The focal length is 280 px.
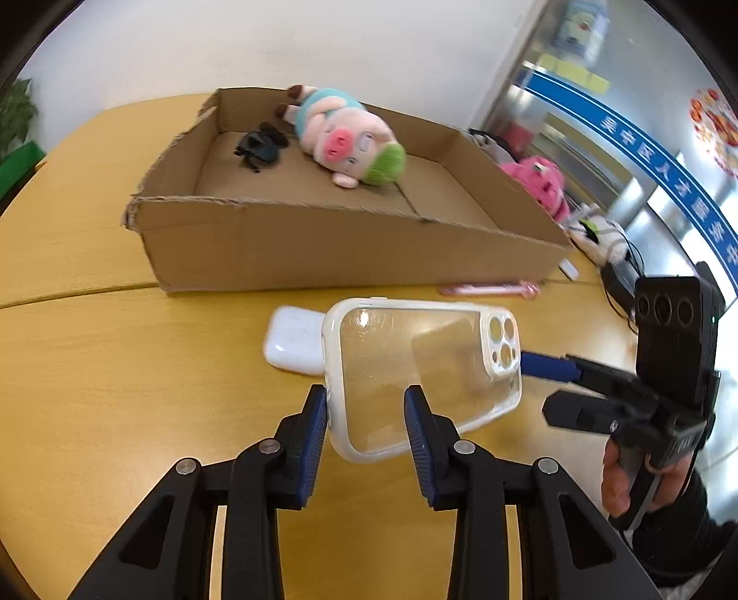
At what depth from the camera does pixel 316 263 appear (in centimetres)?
17.8

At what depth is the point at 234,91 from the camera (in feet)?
0.93

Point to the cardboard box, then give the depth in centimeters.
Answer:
[323,249], 16.7 centimeters

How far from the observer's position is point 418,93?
0.74 m

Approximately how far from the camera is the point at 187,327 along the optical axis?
16.4 cm

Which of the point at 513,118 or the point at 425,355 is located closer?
the point at 425,355

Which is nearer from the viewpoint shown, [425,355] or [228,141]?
[425,355]

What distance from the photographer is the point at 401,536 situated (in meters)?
0.13

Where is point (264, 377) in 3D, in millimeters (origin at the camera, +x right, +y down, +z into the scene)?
(-62, 38, 164)

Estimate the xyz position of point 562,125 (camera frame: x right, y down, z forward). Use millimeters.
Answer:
(689, -666, 636)

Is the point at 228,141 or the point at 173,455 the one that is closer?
the point at 173,455

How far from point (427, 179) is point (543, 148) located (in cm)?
74.6

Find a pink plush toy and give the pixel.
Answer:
[540,183]

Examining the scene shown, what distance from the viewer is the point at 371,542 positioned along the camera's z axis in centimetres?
12.2

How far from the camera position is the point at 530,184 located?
513 mm

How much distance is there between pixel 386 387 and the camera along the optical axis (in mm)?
127

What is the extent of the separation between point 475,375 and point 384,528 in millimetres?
105

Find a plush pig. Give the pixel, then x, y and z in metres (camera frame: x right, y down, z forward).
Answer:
[346,139], at (-0.020, -0.197, 0.271)

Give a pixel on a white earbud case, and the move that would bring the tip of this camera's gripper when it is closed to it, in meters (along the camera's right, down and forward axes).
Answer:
[295, 339], offset (-0.041, -0.021, 0.035)

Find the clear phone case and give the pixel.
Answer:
[422,374]

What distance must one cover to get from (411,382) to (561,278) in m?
0.42

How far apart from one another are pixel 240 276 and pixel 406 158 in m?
0.42
